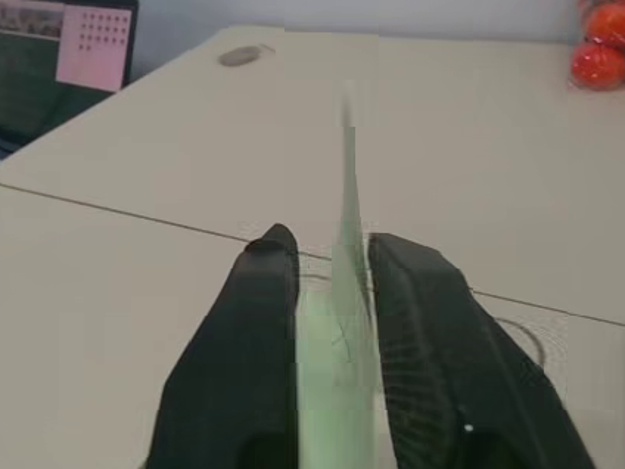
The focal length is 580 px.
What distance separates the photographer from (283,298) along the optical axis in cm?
7.4

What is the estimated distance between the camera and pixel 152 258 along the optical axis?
1.163 feet

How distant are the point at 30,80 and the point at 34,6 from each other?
0.344 ft

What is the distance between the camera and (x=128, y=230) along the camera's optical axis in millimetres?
380

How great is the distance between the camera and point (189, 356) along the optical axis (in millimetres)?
66

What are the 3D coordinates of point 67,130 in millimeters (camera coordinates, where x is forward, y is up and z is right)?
(521, 96, -227)

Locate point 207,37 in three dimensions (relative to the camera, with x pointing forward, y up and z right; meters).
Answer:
(0.828, 0.288, -0.154)

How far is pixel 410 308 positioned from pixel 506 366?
0.013 m

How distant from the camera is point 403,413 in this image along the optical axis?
7.5 cm

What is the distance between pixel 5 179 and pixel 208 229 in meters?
0.205

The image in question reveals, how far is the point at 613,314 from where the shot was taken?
0.274 meters

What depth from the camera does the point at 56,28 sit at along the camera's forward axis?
2.555ft

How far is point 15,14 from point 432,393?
0.928 meters

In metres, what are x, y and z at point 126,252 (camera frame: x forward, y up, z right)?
(0.361, -0.012, -0.117)

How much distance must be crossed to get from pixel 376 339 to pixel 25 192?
422 millimetres

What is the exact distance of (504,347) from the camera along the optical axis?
2.68 inches

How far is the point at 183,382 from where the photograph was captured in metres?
0.063
